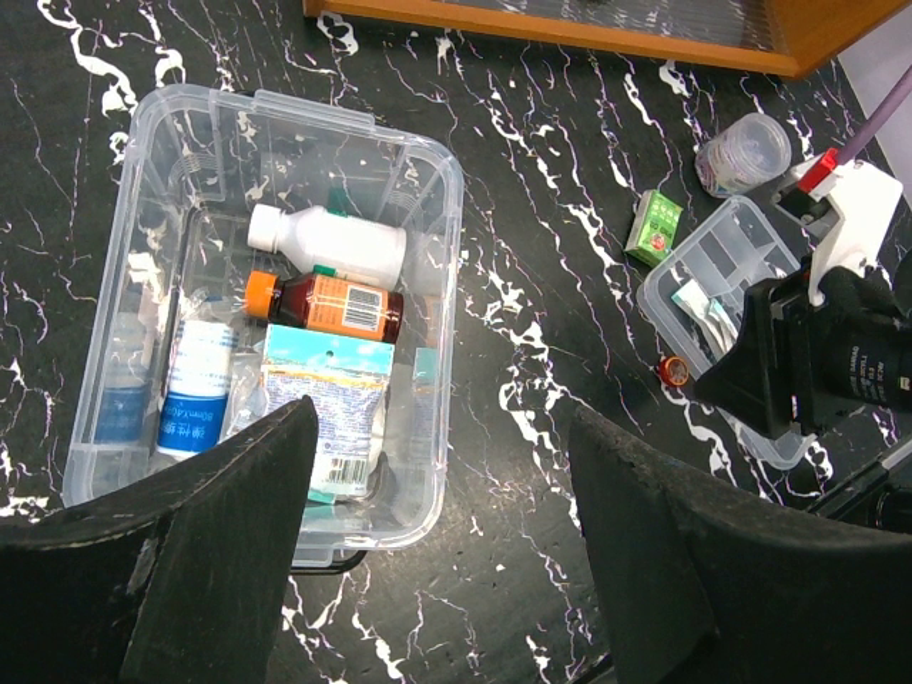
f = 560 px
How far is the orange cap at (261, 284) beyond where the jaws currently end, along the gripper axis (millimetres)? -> Approximately 174 mm.
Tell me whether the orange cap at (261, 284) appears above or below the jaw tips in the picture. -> The orange cap at (261, 284) appears above the jaw tips in the picture.
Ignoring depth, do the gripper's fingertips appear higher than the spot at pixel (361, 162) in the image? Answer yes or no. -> No.
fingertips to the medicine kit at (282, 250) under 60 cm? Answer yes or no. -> Yes
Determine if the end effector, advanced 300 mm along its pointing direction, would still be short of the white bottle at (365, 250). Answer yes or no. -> No
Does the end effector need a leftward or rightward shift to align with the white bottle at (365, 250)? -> The white bottle at (365, 250)? left.
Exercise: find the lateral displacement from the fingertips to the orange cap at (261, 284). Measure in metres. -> Roughly 0.116 m to the left for the orange cap at (261, 284).
